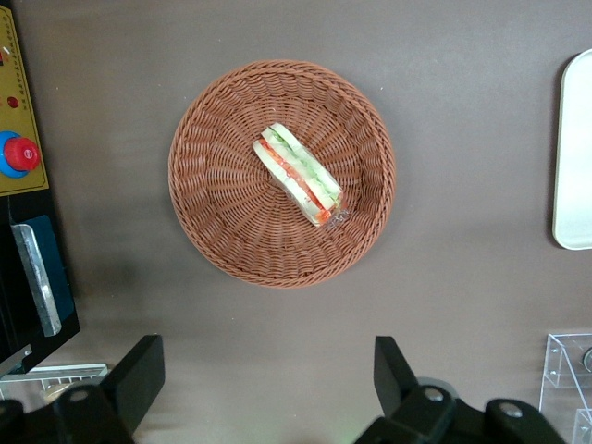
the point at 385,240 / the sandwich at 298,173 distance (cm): 19.0
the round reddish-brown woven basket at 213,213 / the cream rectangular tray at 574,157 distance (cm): 50.1
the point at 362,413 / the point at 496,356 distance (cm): 24.0
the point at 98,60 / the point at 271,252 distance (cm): 35.4
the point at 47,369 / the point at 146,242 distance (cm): 30.6
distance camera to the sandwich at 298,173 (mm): 418
